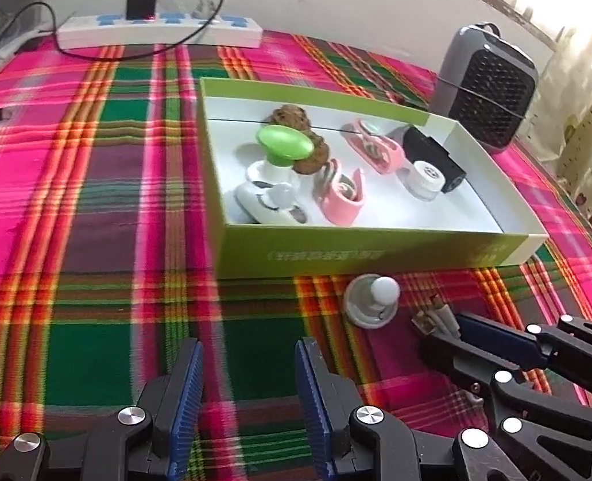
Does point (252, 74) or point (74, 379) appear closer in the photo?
point (74, 379)

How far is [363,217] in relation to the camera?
217 millimetres

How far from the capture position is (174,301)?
0.144m

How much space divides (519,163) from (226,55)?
400 millimetres

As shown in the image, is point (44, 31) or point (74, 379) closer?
point (74, 379)

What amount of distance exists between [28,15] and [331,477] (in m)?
0.625

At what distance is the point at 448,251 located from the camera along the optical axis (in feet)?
0.606

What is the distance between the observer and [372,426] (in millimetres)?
75

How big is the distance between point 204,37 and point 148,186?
0.930 ft

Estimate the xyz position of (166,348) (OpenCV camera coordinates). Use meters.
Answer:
(-0.051, 0.043, 0.130)

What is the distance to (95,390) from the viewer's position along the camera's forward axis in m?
0.109

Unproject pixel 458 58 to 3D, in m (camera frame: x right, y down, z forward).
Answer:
(0.171, -0.184, 0.300)

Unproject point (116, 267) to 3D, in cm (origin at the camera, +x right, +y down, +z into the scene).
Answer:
(-8.2, 1.2, 14.7)

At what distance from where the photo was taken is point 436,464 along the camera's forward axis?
0.216ft

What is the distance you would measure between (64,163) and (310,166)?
15.6cm

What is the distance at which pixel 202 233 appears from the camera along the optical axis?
0.174m

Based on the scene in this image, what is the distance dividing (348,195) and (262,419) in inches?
5.33

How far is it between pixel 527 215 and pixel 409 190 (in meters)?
0.102

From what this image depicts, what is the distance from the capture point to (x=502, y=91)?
0.308 metres

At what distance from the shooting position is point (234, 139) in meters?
0.235

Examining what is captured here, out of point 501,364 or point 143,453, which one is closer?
point 143,453

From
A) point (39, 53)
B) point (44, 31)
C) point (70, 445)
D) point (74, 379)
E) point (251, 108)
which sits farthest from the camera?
point (44, 31)

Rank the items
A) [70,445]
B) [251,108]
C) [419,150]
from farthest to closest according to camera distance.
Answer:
[419,150] > [251,108] > [70,445]
